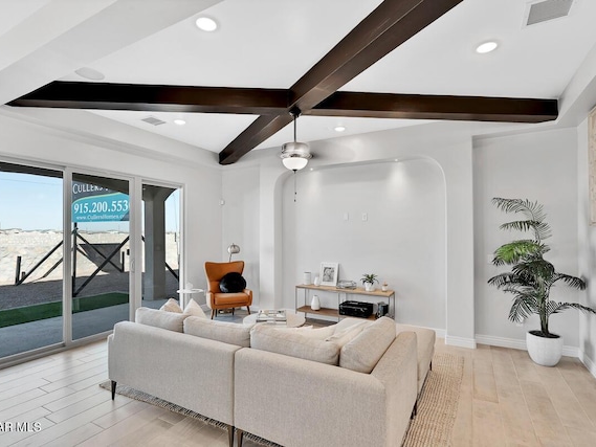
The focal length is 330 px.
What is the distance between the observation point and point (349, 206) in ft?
16.9

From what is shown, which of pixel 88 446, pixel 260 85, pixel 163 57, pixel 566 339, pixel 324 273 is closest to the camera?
pixel 88 446

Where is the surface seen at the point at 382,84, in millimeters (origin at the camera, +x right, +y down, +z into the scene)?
(806, -1320, 3148)

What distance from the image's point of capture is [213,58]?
271 centimetres

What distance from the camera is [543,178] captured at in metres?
3.85

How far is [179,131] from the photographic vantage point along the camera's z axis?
186 inches

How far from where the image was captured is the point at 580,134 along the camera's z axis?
11.8 feet

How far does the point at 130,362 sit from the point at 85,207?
2536 millimetres

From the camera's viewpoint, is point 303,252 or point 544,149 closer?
point 544,149

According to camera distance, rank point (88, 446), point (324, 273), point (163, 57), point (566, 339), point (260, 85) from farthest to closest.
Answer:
point (324, 273) > point (566, 339) > point (260, 85) > point (163, 57) > point (88, 446)

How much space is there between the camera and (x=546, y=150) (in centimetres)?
384

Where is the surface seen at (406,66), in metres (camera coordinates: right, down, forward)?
(0.92, -1.32, 2.79)

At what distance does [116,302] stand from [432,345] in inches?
163

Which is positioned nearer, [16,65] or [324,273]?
[16,65]

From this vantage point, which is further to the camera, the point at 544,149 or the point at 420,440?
the point at 544,149

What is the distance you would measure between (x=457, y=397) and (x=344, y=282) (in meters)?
2.38

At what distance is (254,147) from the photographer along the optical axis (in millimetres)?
4959

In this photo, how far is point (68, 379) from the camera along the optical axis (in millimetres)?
3233

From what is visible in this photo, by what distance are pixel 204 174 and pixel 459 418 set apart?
5.16 meters

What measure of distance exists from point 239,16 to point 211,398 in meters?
2.54

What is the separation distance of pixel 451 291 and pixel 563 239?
1340mm

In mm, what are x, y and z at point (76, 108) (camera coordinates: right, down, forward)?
(-2223, -1161, 3393)

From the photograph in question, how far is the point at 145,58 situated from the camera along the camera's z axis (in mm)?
2722
